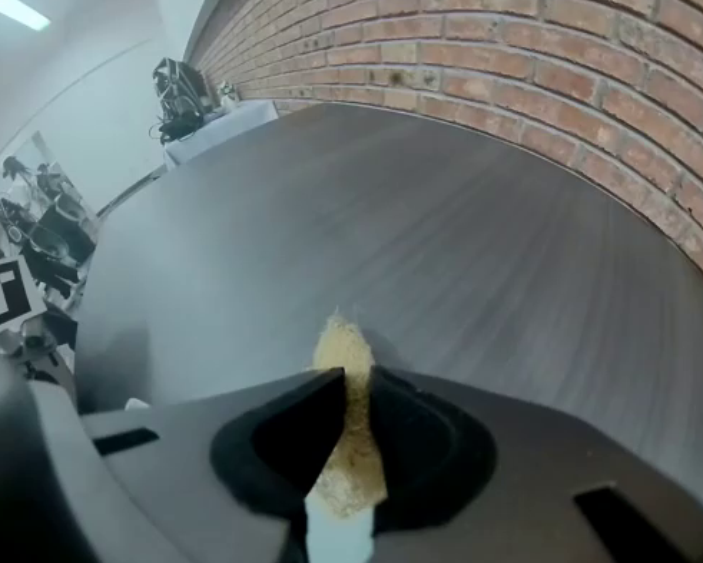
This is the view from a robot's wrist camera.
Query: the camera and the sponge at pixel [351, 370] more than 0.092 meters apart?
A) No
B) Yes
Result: B
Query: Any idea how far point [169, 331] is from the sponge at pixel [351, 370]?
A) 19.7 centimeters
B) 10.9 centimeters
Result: A
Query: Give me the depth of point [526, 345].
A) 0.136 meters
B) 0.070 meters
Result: A
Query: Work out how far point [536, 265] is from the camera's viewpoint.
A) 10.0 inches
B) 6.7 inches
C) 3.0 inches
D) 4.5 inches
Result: B
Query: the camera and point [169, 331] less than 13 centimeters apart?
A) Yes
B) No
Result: B
